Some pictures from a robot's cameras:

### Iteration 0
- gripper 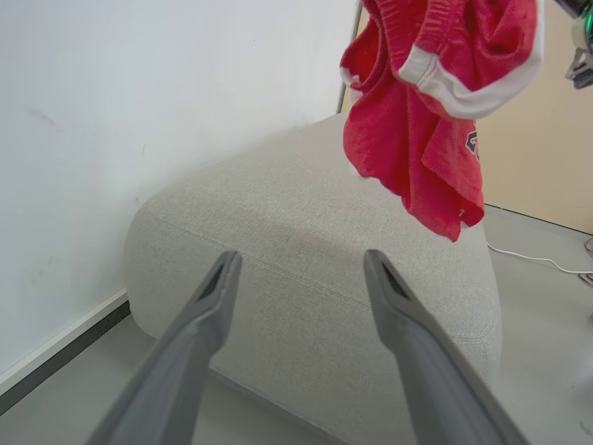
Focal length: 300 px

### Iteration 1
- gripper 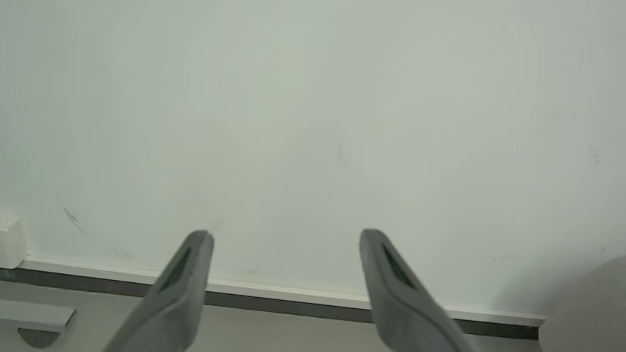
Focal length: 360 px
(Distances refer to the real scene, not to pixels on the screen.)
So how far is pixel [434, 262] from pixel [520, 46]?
~15.5 inches.
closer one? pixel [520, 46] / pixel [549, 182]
Pixel [520, 46].
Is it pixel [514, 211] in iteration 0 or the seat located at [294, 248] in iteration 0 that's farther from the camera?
Pixel [514, 211] in iteration 0.
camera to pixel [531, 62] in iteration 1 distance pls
~22.8 inches.
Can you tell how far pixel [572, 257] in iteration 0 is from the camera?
~45.4 inches.
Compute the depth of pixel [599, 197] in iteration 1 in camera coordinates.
~27.0 inches.
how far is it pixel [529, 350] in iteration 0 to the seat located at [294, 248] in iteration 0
~29.4 inches.
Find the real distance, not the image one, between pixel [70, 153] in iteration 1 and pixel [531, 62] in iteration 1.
~29.2 inches.
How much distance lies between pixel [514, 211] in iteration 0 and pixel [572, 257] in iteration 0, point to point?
~13.2 inches.
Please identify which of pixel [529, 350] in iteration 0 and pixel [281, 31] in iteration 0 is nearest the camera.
Pixel [529, 350] in iteration 0.
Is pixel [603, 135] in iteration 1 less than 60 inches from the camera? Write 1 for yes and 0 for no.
1
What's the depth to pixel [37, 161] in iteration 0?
~16.1 inches.
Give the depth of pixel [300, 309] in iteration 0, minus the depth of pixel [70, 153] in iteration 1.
-8.5 inches.
